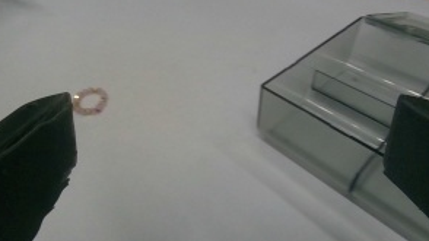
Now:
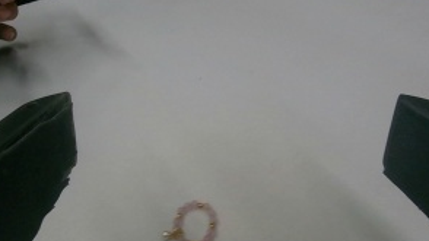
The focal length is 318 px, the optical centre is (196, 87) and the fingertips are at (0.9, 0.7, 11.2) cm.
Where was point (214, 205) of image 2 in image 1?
[105, 89]
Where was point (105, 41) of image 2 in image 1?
[23, 0]
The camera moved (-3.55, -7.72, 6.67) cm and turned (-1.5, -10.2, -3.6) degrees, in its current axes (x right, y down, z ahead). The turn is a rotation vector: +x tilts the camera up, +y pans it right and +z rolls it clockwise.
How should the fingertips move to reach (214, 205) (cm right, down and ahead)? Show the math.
In image 1: (105, 89)
Lens distortion: small
Corrected for the turn = (105, 89) rotated by (1.5, 10.2, 3.6) degrees = (164, 77)
Parallax in y = 77 - 205 = -128 px
Pixels from centre = 77 - 87 = -10 px
Depth = (focal length * move down - pixels from centre * move ahead) / parallax = (318 * (-7.72) - (-10) * 6.67) / (-128) = (-2454.96 - (-66.7)) / (-128) = -2388.26 / (-128) = 18.7 cm
Right of the camera = (x - centre x) * depth / focal length = (214 - 196) * 18.7 / 318 = 1.1 cm
Down from the camera = (y - centre y) * depth / focal length = (205 - 87) * 18.7 / 318 = 6.9 cm
From the fingertips = (right, down, depth) - fingertips = (1.1, 6.9, 18.7) - (0.9, 0.7, 11.2) = (0.2, 6.2, 7.5) cm
Between the fingers? no
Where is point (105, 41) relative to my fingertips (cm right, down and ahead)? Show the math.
In image 1: (23, 0)
Lens distortion: small
Corrected for the turn = (23, 0) rotated by (1.5, 10.2, 3.6) degrees = (95, -11)
Parallax in y = -11 - 41 = -52 px
Pixels from centre = -11 - 87 = -98 px
Depth = (focal length * move down - pixels from centre * move ahead) / parallax = (318 * (-7.72) - (-98) * 6.67) / (-52) = (-2454.96 - (-653.66)) / (-52) = -1801.3 / (-52) = 34.6 cm
Right of the camera = (x - centre x) * depth / focal length = (105 - 196) * 34.6 / 318 = -9.9 cm
Down from the camera = (y - centre y) * depth / focal length = (41 - 87) * 34.6 / 318 = -5.0 cm
From the fingertips = (right, down, depth) - fingertips = (-9.9, -5.0, 34.6) - (0.9, 0.7, 11.2) = (-10.8, -5.7, 23.4) cm
Between the fingers? no
